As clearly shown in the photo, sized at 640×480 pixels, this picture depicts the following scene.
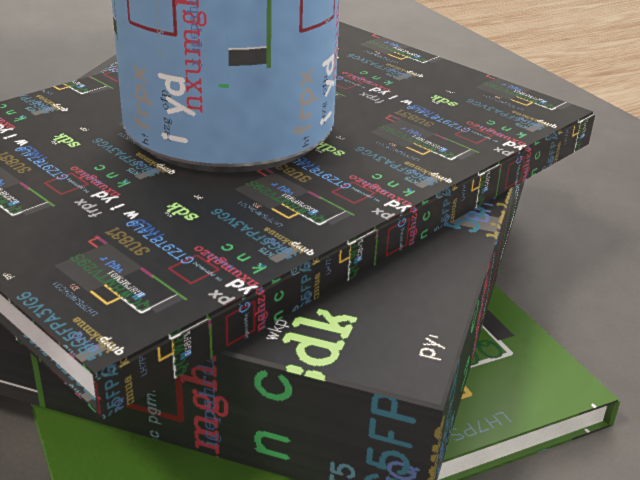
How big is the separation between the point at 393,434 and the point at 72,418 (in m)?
0.091

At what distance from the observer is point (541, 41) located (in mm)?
3116

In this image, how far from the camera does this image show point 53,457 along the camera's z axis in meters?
0.224

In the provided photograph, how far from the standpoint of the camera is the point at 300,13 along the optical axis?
0.234 meters

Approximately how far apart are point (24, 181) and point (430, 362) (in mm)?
125

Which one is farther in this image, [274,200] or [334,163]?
[334,163]

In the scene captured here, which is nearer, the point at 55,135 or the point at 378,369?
the point at 378,369

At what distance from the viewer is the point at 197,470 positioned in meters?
0.223

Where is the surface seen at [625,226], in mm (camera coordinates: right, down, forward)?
(123, -5, 354)

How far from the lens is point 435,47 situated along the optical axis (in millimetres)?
522

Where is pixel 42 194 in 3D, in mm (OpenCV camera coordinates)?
(-76, -12, 240)

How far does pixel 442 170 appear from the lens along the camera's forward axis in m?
0.261

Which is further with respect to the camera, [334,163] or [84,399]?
[334,163]

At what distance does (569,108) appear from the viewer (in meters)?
0.304

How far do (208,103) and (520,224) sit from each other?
162mm

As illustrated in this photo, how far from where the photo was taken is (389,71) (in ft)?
1.072

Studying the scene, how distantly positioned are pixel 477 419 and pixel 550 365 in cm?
3.5

